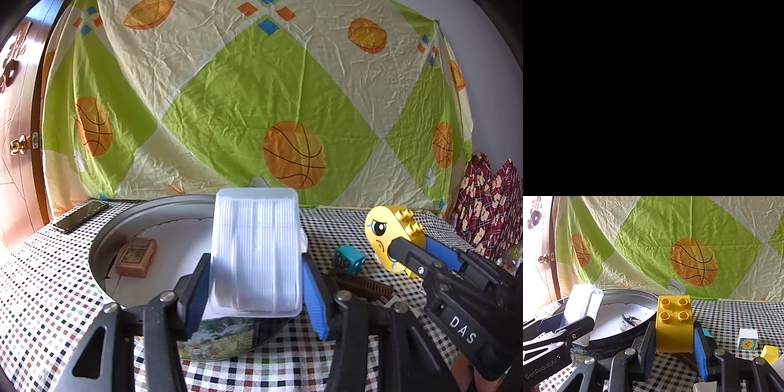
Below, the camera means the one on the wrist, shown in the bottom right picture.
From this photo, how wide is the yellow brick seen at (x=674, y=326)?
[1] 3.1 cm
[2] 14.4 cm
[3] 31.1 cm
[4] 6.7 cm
[1] 3.1 cm

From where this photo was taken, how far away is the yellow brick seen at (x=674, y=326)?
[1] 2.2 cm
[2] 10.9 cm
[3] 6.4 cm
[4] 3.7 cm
[2] 10.9 cm

